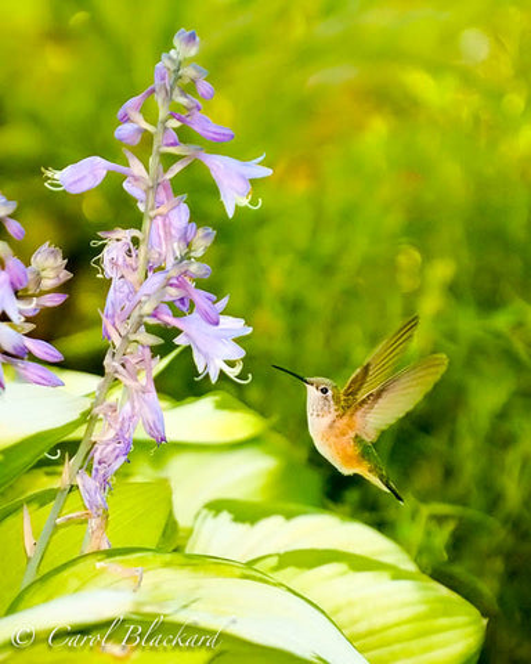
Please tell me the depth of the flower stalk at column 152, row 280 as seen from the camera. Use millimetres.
533
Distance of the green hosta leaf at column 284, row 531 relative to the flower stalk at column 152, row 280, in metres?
0.266
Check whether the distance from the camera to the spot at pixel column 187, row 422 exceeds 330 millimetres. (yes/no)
yes
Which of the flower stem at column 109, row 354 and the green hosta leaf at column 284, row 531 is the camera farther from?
green hosta leaf
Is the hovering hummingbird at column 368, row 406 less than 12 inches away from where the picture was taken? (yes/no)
no
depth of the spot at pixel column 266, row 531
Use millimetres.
766
